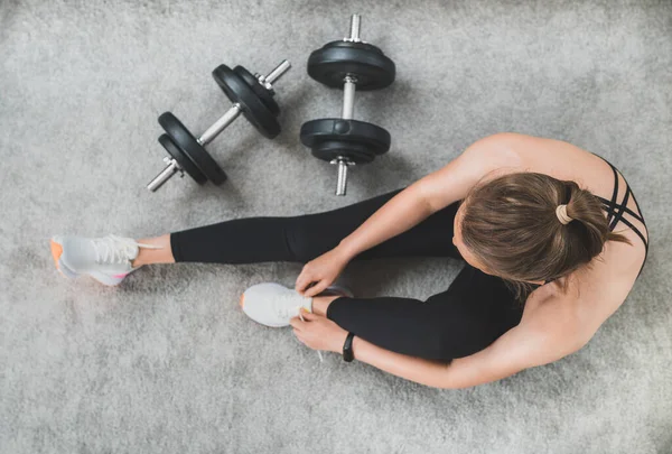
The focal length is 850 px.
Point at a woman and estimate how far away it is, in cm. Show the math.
Location: (441, 214)
Endpoints: (65, 272), (643, 250)
Span in pixels = √((643 - 65)² + (272 - 250)²) = 578 px
Actual span ≈ 113.0 cm
Distance from the camera = focal length × actual span / span in pixels = 850 × 113.0 / 578 = 166.2 cm
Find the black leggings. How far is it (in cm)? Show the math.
Location: (372, 317)
Endpoints: (174, 233), (516, 324)
Span in pixels = √((516 - 174)² + (324 - 233)²) = 354 px
Actual span ≈ 73.9 cm
Distance from the camera = focal length × actual span / span in pixels = 850 × 73.9 / 354 = 177.4 cm
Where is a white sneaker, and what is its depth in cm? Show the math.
Location: (279, 303)
Endpoints: (241, 306), (352, 295)
Span in pixels = √((352 - 241)² + (306 - 295)²) = 112 px
Actual span ≈ 24.4 cm
Distance from the camera = focal length × actual span / span in pixels = 850 × 24.4 / 112 = 185.2 cm
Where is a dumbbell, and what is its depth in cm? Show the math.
Location: (350, 77)
Endpoints: (341, 194), (356, 15)
Span in pixels = √((356 - 341)² + (194 - 15)²) = 180 px
Actual span ≈ 37.6 cm
Distance from the camera = focal length × actual span / span in pixels = 850 × 37.6 / 180 = 177.6 cm
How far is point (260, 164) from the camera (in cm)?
193.3
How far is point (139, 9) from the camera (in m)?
1.956
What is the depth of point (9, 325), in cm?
187.1
